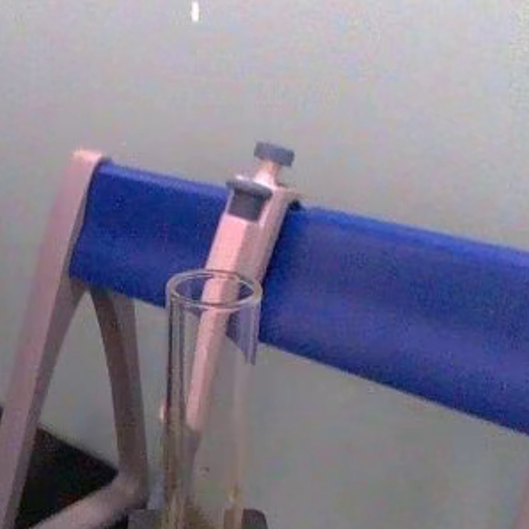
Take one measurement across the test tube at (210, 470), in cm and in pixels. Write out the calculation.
True span ≈ 1.4 cm
Edges: (164, 469), (242, 472)
Span in the image = √((242 − 164)² + (472 − 469)²) = 78 px
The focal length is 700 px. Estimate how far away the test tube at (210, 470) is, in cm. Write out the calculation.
Depth = focal length × true span ÷ span in the image = 700 × 1.4 ÷ 78 = 12.6 cm
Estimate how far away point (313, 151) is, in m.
0.429
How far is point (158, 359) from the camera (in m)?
0.541
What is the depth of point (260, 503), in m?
0.506
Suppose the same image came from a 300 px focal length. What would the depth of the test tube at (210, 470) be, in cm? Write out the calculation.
Depth = focal length × true span ÷ span in the image = 300 × 1.4 ÷ 78 = 5.4 cm
